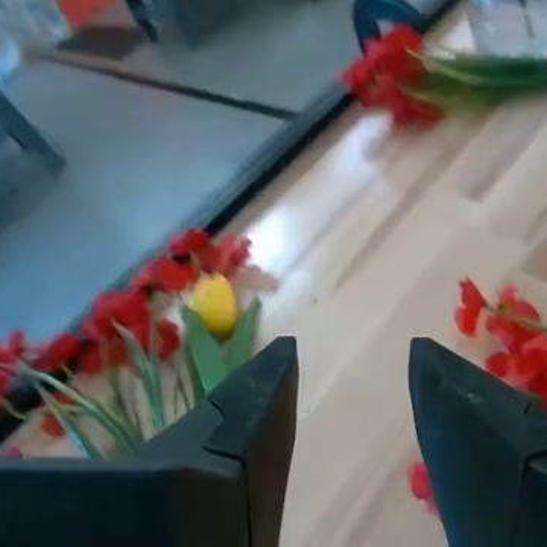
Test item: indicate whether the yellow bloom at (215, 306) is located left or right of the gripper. left
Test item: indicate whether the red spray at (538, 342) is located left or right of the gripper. right
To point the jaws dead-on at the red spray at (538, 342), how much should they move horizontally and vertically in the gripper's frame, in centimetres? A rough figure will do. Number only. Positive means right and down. 10, 6
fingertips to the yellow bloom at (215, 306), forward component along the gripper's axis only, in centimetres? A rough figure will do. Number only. 21
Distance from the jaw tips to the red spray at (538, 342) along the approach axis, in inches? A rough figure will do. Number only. 5
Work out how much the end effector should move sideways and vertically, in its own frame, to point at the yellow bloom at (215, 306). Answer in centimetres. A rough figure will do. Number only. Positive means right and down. -8, 8
